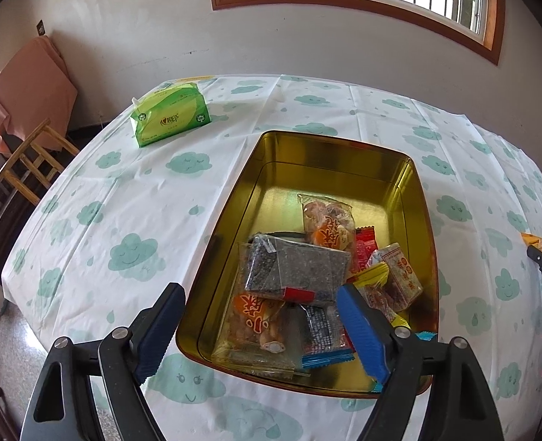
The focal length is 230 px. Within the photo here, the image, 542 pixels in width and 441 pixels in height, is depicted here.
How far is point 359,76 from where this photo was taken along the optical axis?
3.079 feet

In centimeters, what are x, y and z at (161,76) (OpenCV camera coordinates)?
(-69.9, -94.8, 115.1)

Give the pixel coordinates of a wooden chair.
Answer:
(43,152)

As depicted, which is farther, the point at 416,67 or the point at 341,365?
the point at 416,67

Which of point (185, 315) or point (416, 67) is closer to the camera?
point (185, 315)

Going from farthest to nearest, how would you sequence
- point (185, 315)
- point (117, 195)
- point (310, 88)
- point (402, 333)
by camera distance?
1. point (310, 88)
2. point (117, 195)
3. point (185, 315)
4. point (402, 333)

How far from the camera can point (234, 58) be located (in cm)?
101.1

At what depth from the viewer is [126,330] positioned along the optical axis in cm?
6.6

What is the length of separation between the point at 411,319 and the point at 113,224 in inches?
13.47

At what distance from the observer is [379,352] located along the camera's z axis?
0.066 metres

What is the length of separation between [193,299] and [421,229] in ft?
0.659

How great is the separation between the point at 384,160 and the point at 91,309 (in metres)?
0.368

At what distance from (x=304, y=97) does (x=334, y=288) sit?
1.321ft

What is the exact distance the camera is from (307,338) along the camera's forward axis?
0.143 meters

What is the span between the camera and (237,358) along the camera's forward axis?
13.2 cm

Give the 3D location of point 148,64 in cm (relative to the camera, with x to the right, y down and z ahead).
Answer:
(-79.4, -103.6, 108.6)

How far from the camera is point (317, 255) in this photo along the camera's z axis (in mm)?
139

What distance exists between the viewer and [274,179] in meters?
0.268

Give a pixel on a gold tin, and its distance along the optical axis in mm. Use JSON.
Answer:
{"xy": [329, 154], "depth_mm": 254}

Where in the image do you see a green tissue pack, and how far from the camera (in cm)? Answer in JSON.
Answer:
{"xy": [170, 117], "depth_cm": 32.1}
